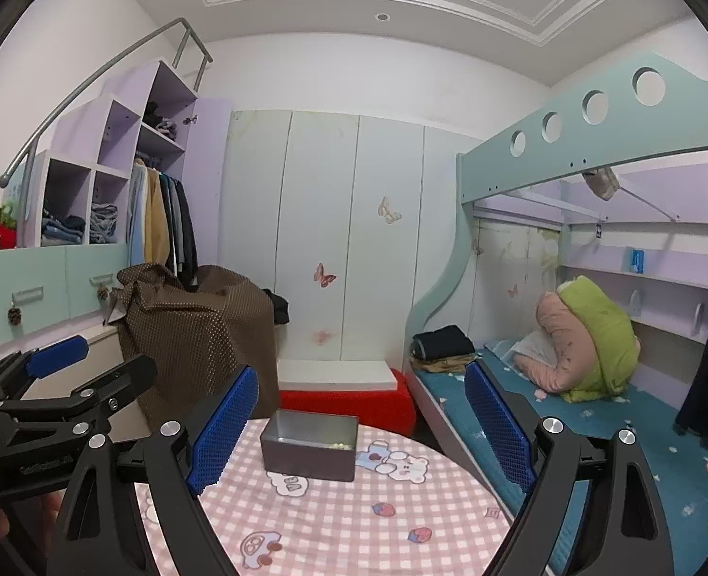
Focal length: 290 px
Query: How much distance separates the camera from the spot at pixel (417, 453)? Give it in meters. Digits only.
Result: 0.5
Query: Distance of the spot at pixel (384, 423) from the lens? Give it in meters. Digits only.
Result: 1.4
Query: Is the spot at pixel (228, 376) nearer to the point the photo was taken from than the spot at pixel (576, 194)? Return a boolean.
Result: true
Query: Camera distance of the spot at pixel (277, 107)? Give it in meters. Digits only.
Result: 1.5
Query: From where this photo was taken, how far away is the spot at pixel (464, 132)? Give it in meters. Digits only.
Result: 1.6
Query: distance camera the spot at pixel (251, 119)
Give it in meters. Digits only.
Result: 1.5
